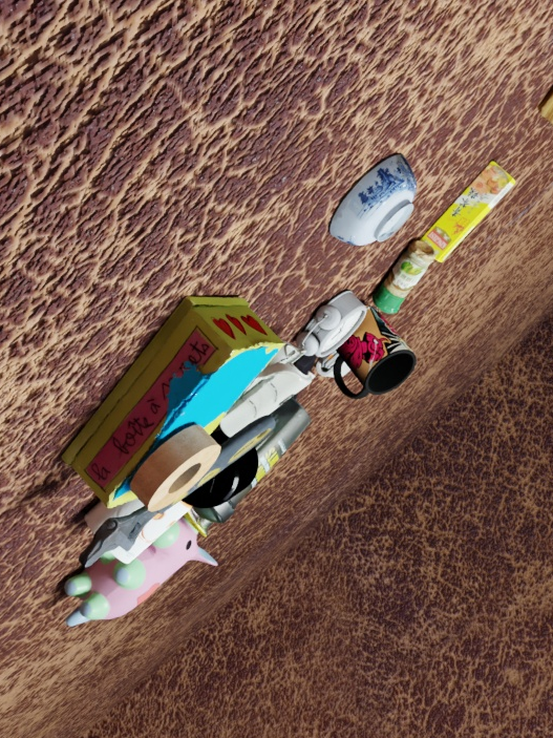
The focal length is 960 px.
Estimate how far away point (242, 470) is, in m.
1.297
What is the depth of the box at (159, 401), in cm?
96.0
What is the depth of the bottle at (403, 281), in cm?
133.7
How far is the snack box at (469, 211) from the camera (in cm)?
131.8
